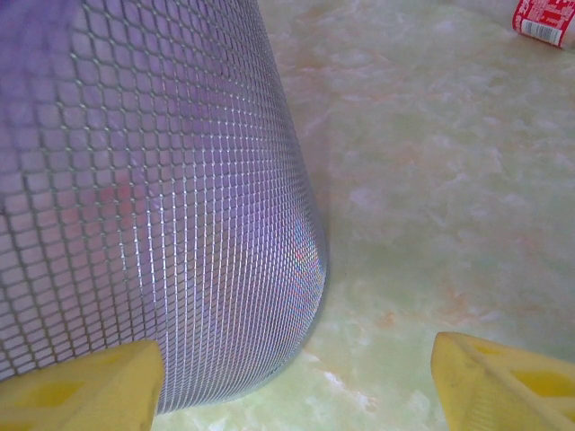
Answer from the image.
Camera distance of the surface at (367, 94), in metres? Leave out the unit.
0.36
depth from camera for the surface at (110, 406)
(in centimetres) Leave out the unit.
7
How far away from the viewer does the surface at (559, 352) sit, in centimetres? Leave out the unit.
22
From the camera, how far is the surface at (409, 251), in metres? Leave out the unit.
0.28
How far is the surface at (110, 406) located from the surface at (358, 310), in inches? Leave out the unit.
9
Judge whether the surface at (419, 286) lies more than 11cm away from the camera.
Yes.
